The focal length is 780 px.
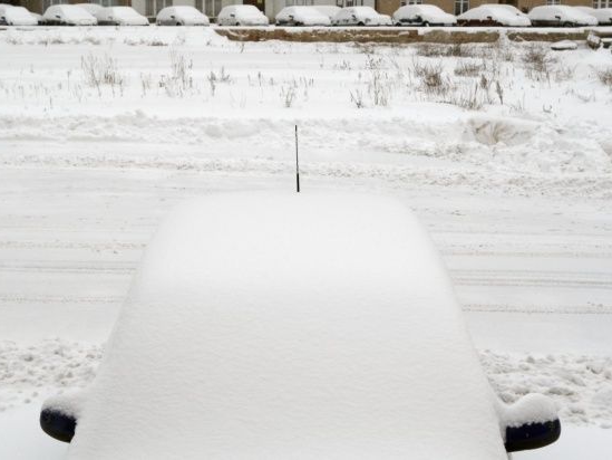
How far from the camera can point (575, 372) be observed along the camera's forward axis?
513 cm

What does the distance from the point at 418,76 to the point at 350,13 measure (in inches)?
1065

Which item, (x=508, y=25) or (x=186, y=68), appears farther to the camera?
(x=508, y=25)

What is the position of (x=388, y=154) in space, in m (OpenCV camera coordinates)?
(1.28, -1.17, 12.09)

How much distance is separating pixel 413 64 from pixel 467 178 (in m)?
10.5

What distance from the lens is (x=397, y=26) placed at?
42.4 metres

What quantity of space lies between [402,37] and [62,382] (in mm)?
30897

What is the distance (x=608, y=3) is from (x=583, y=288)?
5670 cm

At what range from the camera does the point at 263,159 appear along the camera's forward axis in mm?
11662

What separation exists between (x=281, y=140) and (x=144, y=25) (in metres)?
34.5

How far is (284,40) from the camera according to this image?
111 feet

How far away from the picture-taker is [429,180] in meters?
10.7

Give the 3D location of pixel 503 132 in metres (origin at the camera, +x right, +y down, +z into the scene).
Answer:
(3.24, -1.60, 12.82)

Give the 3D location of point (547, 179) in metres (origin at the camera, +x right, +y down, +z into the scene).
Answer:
(3.32, -0.70, 10.72)

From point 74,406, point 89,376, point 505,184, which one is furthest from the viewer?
point 505,184

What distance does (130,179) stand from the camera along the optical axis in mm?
10482

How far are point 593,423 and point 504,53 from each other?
74.5 ft

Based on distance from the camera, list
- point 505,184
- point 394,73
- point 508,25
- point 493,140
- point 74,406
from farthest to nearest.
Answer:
point 508,25, point 394,73, point 493,140, point 505,184, point 74,406

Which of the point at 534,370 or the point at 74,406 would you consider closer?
the point at 74,406

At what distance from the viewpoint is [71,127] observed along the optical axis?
13048 mm

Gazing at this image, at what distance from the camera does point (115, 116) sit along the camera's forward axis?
43.9 ft

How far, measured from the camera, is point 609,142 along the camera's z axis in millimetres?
11882

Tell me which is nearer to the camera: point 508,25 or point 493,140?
point 493,140
